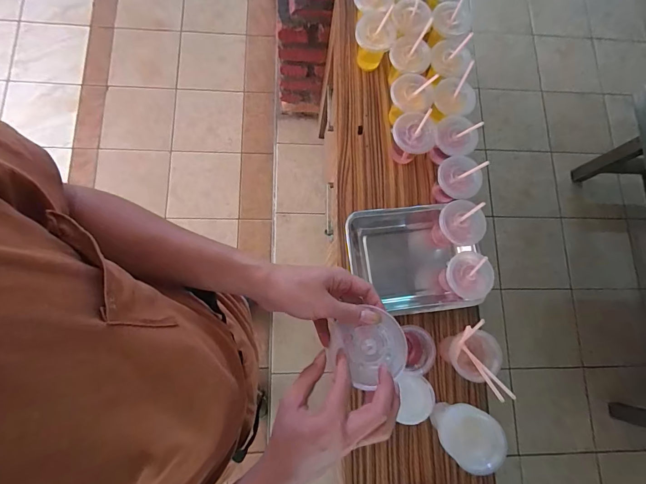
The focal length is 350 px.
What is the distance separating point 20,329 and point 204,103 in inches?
61.61

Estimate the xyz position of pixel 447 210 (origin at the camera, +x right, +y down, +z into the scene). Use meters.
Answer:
(0.249, -0.062, 0.705)

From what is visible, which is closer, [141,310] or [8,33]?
[141,310]

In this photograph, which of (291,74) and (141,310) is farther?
(291,74)

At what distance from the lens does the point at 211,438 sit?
0.345m

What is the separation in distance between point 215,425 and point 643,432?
1.618 meters

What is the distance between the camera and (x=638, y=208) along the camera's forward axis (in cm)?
148.3

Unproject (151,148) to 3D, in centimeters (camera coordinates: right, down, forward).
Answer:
(-72.6, -39.9, 149.7)

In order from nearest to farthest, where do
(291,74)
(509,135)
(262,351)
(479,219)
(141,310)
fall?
(141,310), (479,219), (291,74), (262,351), (509,135)

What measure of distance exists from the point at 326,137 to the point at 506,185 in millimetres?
763

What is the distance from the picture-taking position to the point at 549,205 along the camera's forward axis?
1.445 meters

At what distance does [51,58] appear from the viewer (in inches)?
60.43

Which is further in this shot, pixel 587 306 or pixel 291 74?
pixel 587 306

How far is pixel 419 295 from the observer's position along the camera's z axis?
754 millimetres

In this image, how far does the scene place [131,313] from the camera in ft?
0.917

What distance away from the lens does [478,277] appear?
2.215 feet

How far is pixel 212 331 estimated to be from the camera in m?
0.403

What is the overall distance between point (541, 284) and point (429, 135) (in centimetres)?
100.4

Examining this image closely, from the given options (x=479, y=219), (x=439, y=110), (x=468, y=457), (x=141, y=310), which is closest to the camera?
(x=141, y=310)

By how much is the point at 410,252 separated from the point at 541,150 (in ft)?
3.489

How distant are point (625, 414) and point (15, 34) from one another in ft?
9.399

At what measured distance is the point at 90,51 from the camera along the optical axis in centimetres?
153.4

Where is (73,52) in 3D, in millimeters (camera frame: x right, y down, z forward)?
(-1108, -843, 1564)
